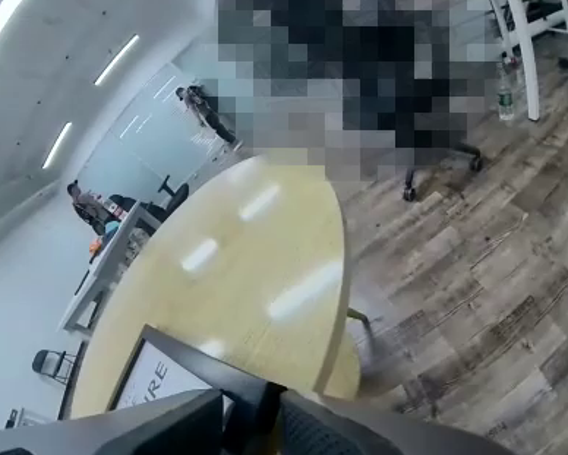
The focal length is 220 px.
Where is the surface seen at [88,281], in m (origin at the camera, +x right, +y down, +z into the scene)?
(-0.840, 0.191, 0.715)

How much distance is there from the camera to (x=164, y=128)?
4.915 m

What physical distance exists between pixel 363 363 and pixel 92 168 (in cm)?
688.0

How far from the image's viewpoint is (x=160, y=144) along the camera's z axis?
5.021m

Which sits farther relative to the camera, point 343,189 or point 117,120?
point 117,120

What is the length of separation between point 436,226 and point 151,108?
237.40 inches

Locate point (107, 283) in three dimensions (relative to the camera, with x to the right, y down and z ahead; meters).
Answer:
(-0.786, 0.213, 0.778)

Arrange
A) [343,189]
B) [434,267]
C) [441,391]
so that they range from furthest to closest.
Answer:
[343,189], [434,267], [441,391]

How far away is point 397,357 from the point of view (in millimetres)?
625

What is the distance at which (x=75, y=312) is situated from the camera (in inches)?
29.59

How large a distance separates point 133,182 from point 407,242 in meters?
6.221

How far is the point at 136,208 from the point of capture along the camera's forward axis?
4.420ft

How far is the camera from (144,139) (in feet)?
15.902

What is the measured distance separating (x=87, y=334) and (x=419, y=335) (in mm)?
1617

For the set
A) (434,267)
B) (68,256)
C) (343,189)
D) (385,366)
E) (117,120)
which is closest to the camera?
(385,366)

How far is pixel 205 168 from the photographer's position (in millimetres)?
4791

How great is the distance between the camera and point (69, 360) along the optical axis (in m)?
2.296

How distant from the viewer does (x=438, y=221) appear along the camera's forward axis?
0.914 metres

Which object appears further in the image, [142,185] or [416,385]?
[142,185]

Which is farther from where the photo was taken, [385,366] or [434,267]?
[434,267]

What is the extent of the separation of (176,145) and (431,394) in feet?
20.182

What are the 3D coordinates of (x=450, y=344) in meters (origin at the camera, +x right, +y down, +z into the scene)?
(0.547, 0.334, 0.568)

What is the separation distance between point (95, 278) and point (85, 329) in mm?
506
